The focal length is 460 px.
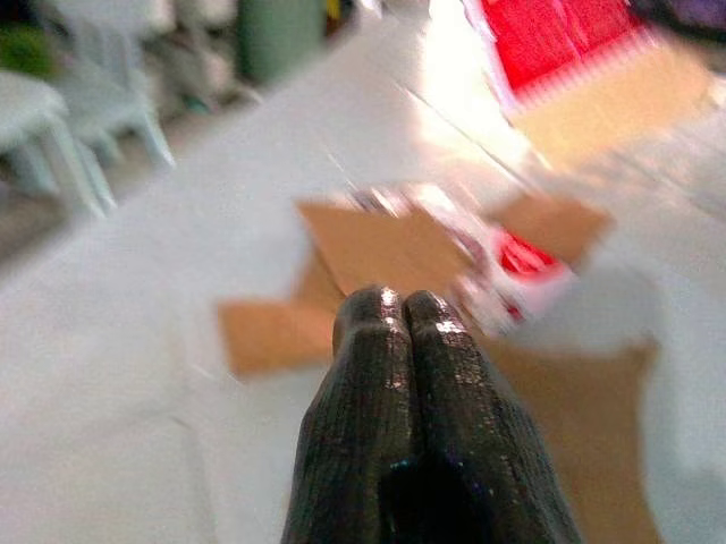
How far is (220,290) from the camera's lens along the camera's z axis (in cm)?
18.1

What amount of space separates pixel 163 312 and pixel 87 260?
0.146 ft

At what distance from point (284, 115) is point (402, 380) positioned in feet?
0.902

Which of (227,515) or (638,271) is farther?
(638,271)

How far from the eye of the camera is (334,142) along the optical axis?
0.935 feet

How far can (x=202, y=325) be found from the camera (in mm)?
167

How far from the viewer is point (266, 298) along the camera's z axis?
0.586 ft

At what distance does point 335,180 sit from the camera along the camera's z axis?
0.249 m

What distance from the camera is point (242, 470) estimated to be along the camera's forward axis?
13.2 centimetres

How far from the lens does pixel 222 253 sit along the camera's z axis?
19.6 cm

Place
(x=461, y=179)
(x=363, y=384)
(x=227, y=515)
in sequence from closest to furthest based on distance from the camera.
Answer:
(x=363, y=384), (x=227, y=515), (x=461, y=179)

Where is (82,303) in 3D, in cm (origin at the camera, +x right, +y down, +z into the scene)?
(-10.3, 1.2, 16.9)

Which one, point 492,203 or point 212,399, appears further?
point 492,203

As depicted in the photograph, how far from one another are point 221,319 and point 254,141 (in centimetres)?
14.2

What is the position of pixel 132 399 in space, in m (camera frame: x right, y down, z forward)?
(-0.072, 0.041, 0.144)

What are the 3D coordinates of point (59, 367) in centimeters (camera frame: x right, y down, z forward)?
(-9.8, 3.2, 14.9)

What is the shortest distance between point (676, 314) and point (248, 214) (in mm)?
198

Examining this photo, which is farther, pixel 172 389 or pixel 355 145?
pixel 355 145

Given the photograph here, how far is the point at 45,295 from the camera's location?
0.557 feet

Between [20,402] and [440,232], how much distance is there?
0.164 meters

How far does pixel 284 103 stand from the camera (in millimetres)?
318

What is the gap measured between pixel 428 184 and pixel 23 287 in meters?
0.192

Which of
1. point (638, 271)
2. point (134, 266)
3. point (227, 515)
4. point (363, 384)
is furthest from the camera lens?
point (638, 271)
